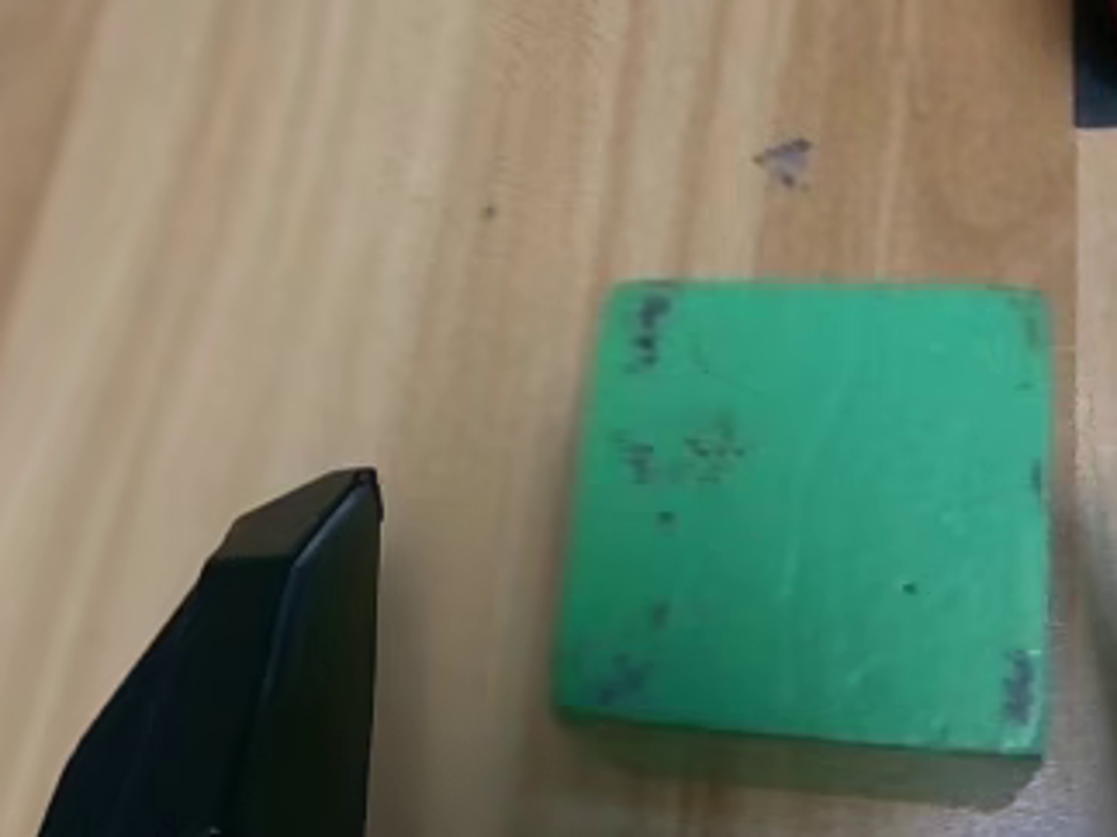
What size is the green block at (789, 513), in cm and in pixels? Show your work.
Actual size ~ 4.0 cm
Edges: (577, 506), (1047, 523)
Size in pixels = sqrt((1047 - 577)**2 + (523 - 506)**2) = 470 px
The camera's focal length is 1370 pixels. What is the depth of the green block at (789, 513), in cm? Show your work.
Distance from the camera = focal length * actual size / size in pixels = 1370 * 4.0 / 470 = 11.7 cm
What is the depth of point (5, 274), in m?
0.20
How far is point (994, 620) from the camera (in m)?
0.11
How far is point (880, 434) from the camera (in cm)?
12.1
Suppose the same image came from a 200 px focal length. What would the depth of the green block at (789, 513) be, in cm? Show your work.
Distance from the camera = focal length * actual size / size in pixels = 200 * 4.0 / 470 = 1.7 cm
